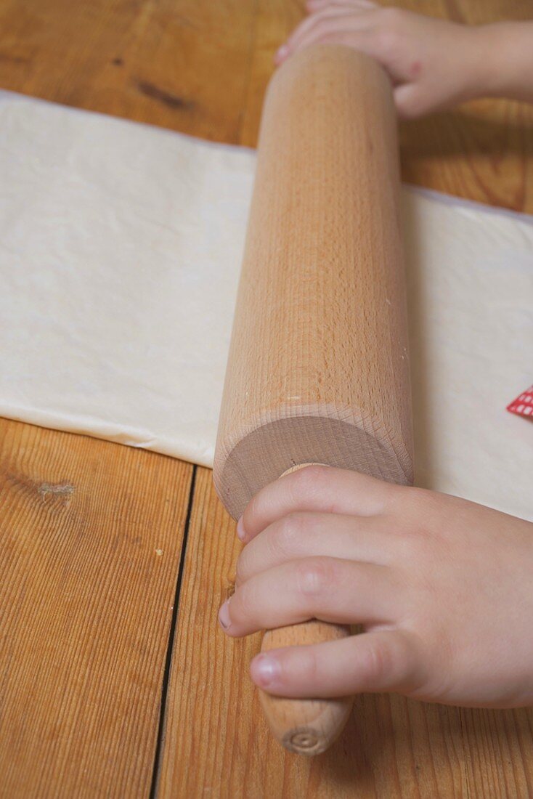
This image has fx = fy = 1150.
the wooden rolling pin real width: 6 cm
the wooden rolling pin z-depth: 40 cm
